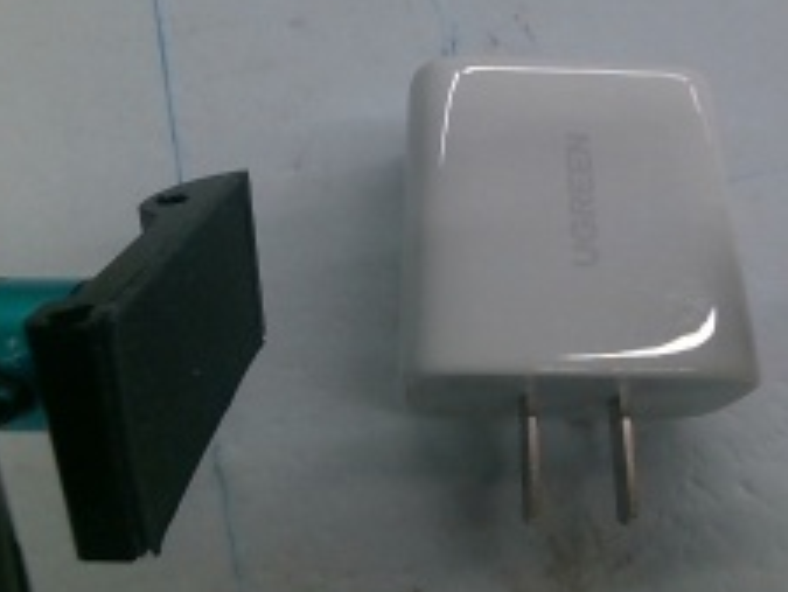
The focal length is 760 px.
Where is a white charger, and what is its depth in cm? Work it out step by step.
Position in the image: (572, 313)
Edge pixels: (404, 287), (743, 296)
Apparent size = √((743 − 404)² + (296 − 287)²) = 339 px
Actual size ≈ 4.5 cm
Depth = focal length × actual size ÷ apparent size = 760 × 4.5 ÷ 339 = 10.1 cm
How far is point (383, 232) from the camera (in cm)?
13.0
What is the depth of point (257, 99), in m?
0.140
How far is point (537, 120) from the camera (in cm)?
10.8
